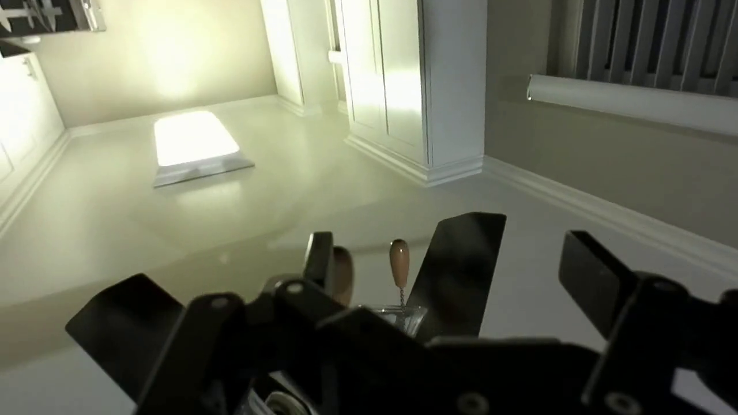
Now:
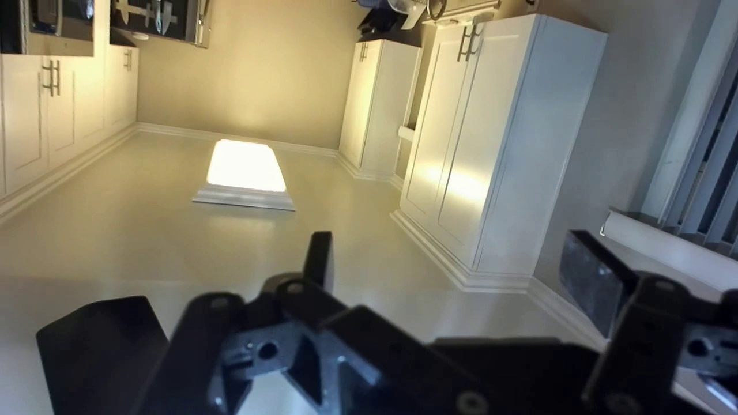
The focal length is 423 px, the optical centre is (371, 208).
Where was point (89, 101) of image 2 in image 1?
[10, 124]
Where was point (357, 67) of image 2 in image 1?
[266, 3]
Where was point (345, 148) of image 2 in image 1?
[283, 90]
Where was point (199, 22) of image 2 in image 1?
[86, 5]
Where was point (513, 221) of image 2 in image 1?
[452, 111]
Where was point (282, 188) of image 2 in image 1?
[235, 147]
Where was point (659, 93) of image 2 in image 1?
out of view
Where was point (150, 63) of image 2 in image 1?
[53, 64]
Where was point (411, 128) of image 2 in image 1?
[338, 50]
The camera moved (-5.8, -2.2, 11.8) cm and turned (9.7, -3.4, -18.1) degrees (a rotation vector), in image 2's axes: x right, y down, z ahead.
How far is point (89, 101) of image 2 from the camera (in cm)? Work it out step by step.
Same point in image 1: (10, 124)
Lens distortion: small
Without the rotation = (10, 124) rotated by (-9.7, 3.4, 18.1) degrees = (92, 103)
Disparity in x = 92 - 89 = 3 px, too small to triangulate
Depth by eye ~ 258.0 cm
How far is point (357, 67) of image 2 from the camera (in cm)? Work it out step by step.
Same point in image 1: (266, 3)
Lens distortion: small
Without the rotation = (266, 3) rotated by (-9.7, 3.4, 18.1) degrees = (351, 69)
Disparity in x = 351 - 357 = -6 px, too small to triangulate
Depth by eye ~ 405.4 cm
